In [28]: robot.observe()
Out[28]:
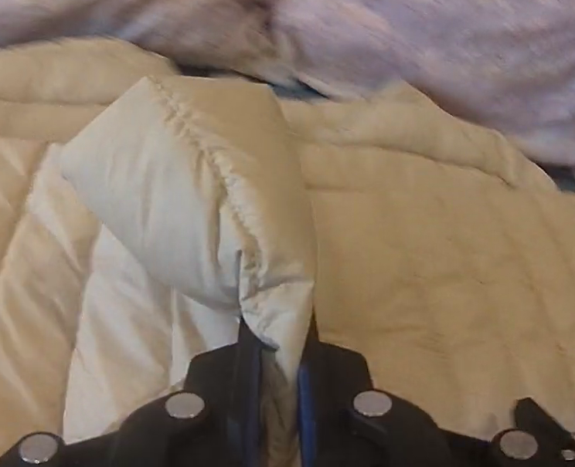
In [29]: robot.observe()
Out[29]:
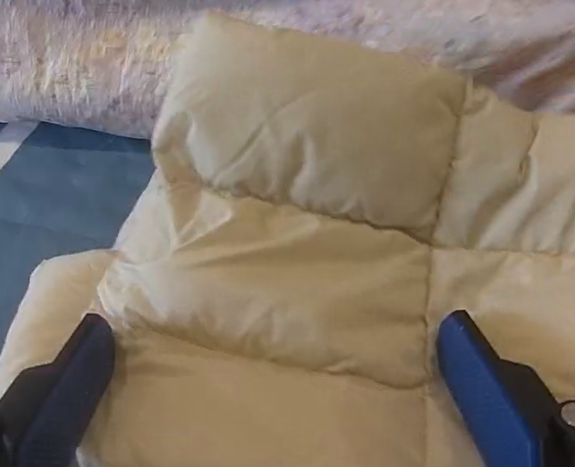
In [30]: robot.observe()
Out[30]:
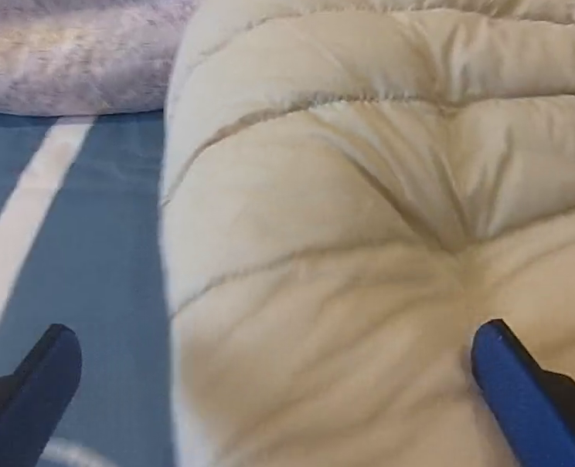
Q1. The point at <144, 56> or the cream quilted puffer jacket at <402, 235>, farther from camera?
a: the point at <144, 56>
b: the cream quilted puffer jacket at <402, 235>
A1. a

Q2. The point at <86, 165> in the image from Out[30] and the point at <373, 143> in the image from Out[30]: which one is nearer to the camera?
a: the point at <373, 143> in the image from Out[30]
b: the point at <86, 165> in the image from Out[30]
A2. a

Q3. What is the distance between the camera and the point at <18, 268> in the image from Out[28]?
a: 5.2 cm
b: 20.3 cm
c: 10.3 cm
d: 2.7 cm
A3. b

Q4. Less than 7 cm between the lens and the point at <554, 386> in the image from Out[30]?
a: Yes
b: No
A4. b

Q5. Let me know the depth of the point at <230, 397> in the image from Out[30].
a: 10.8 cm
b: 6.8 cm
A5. a

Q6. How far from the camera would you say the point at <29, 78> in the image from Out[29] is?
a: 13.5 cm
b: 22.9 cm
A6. b

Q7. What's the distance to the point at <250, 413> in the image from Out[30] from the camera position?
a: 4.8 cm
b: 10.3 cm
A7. b

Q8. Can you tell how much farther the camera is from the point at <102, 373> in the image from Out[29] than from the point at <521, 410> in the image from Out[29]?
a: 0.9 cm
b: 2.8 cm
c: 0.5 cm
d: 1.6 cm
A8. b

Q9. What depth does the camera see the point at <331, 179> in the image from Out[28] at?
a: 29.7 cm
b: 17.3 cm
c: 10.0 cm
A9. a

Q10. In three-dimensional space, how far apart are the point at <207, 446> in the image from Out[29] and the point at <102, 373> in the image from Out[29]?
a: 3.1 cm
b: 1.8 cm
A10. a

